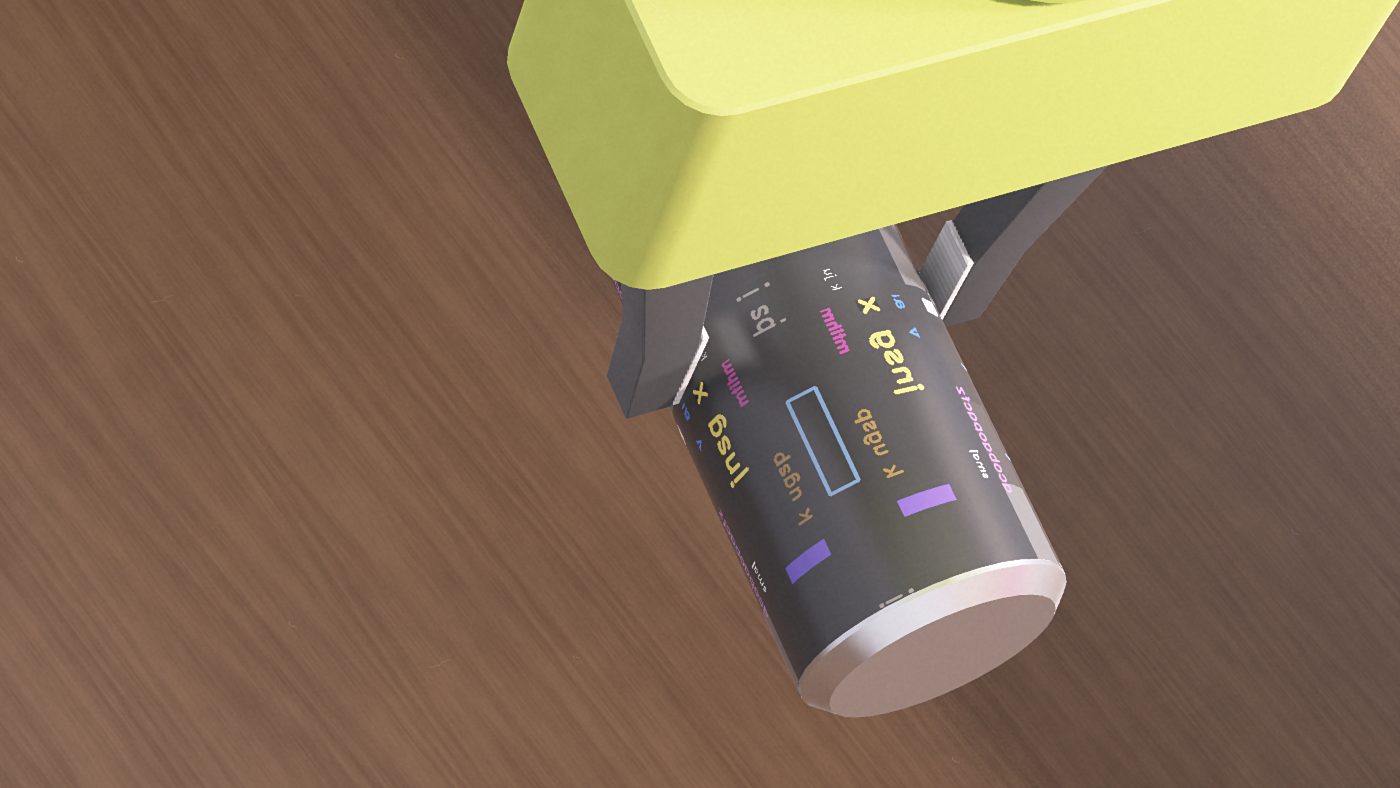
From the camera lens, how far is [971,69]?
26.19 inches

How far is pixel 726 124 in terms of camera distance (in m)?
0.65

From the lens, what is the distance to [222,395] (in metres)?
1.80

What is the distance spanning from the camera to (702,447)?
2.602 ft

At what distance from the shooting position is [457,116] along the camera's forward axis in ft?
6.19

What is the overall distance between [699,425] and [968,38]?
151 millimetres

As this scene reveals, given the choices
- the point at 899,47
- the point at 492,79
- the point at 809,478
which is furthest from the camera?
the point at 492,79

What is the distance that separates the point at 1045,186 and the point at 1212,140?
3.960ft

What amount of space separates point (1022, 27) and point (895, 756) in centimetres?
114.3

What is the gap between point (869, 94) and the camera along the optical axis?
658 millimetres

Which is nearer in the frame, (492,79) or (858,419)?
(858,419)

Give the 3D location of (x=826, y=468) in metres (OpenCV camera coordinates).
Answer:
(0.023, 0.013, 0.773)

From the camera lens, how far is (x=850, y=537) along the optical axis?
768mm

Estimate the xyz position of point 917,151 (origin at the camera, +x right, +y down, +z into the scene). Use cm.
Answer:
(3.4, -3.8, 68.5)

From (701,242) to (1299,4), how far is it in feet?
0.34

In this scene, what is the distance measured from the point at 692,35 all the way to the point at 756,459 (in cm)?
14.7

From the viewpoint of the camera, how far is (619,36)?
0.66m

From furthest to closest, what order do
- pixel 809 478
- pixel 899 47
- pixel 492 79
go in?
pixel 492 79 > pixel 809 478 > pixel 899 47

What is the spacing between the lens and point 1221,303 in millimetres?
1926

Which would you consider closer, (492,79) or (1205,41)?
(1205,41)

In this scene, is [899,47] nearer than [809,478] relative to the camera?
Yes

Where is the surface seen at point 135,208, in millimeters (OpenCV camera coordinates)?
(-239, -79, 1830)

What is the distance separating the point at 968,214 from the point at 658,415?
104.6cm
